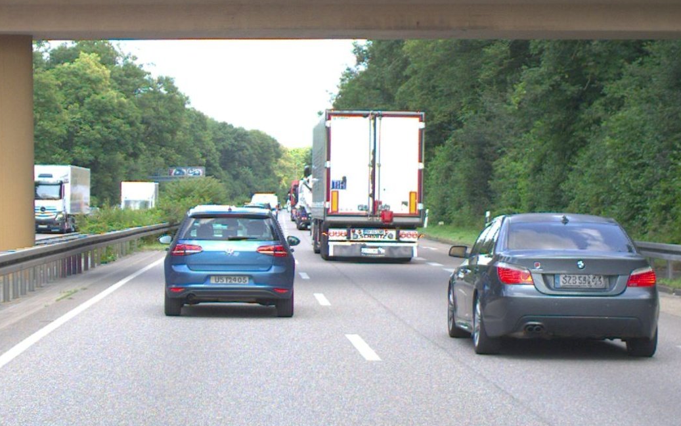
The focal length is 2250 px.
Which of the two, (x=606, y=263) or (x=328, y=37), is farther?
(x=328, y=37)

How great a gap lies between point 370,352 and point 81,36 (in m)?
23.2

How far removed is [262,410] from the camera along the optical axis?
1662 centimetres

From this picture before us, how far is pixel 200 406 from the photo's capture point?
16.8 m

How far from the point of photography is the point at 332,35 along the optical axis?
4489 cm

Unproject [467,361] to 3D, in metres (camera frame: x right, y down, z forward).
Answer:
(1.23, 1.44, 22.06)

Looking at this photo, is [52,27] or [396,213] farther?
[396,213]

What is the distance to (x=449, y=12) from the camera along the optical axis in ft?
143

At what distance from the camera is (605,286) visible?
70.1 feet

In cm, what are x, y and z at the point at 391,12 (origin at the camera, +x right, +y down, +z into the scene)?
(98, -382, 4347)

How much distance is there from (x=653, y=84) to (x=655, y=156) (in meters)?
6.58

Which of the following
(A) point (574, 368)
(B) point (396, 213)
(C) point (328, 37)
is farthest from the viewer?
(B) point (396, 213)

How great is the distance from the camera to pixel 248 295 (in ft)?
93.4

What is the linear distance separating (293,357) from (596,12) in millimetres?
22849

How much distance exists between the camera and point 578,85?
76906mm

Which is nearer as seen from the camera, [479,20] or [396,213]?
[479,20]

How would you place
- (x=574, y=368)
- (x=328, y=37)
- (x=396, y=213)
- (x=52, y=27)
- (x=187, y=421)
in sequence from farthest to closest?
(x=396, y=213) → (x=328, y=37) → (x=52, y=27) → (x=574, y=368) → (x=187, y=421)

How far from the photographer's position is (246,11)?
43.2m

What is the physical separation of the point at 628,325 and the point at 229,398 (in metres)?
5.22

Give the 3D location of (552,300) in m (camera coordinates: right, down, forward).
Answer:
(1.99, 0.81, 21.30)

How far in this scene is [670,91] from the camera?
63170 mm

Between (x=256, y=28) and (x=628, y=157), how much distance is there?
27707 millimetres

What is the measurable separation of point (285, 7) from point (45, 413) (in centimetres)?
2795
